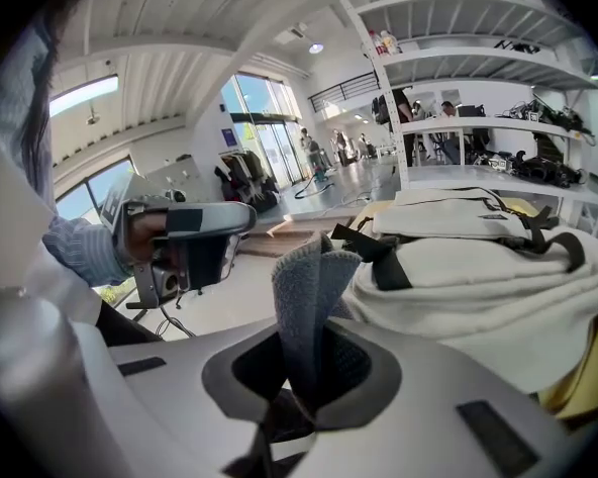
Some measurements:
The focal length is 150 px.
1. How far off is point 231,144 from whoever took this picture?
That's 316.7 cm.
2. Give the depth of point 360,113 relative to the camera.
Around 450.7 cm.
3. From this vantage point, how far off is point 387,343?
Somewhere near 6.0 cm.
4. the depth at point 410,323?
It's 8.6 cm away.
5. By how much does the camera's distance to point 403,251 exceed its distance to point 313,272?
Close to 6.7 cm.
